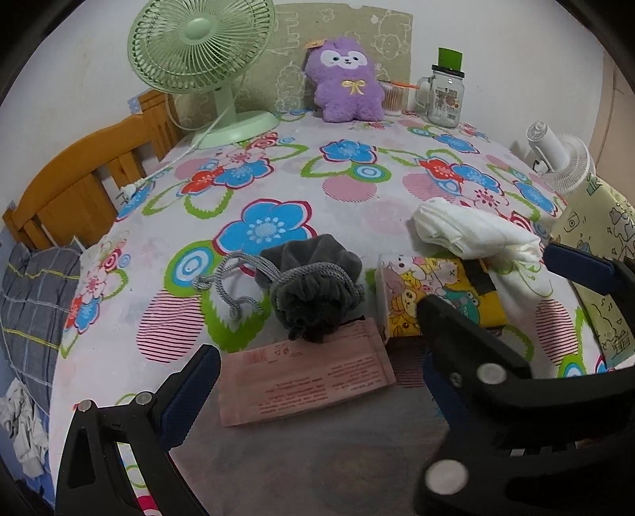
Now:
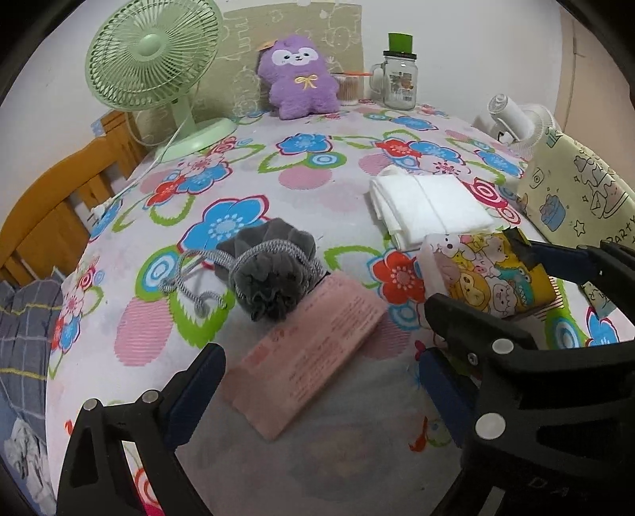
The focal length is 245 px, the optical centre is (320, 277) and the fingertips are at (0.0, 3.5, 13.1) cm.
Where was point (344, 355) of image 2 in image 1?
[374, 384]
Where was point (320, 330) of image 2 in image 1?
[351, 357]
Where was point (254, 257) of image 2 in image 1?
[302, 276]
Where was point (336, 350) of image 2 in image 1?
[365, 379]
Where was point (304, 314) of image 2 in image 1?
[342, 340]
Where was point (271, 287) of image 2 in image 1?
[315, 312]
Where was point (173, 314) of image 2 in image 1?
[204, 314]
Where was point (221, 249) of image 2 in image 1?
[265, 258]
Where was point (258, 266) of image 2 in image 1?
[304, 287]
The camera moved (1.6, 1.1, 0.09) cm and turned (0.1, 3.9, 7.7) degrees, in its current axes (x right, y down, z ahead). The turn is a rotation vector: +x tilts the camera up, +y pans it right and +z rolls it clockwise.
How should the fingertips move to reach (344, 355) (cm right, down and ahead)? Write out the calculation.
Match in image 1: (374, 384)
Lens distortion: too large to triangulate
Depth by eye ≈ 11.1 cm
Right of the camera ≈ 1.1 cm
Down from the camera ≈ 3.7 cm
Offset = (right, down, depth) − fingertips = (1.1, 3.7, 11.1) − (0.0, 3.5, 13.1) = (1.1, 0.2, -2.0) cm
Between the fingers? yes
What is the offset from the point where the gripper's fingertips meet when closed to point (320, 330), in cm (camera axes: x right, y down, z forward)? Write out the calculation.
Match in image 1: (351, 357)
Lens distortion: too large to triangulate
Depth by eye ≈ 11.8 cm
Right of the camera = (x − centre x) × depth / focal length = (320 − 320) × 11.8 / 245 = 0.0 cm
Down from the camera = (y − centre y) × depth / focal length = (330 − 277) × 11.8 / 245 = 2.6 cm
Offset = (right, down, depth) − fingertips = (0.0, 2.6, 11.8) − (0.0, 3.5, 13.1) = (0.0, -0.9, -1.3) cm
Between the fingers? maybe
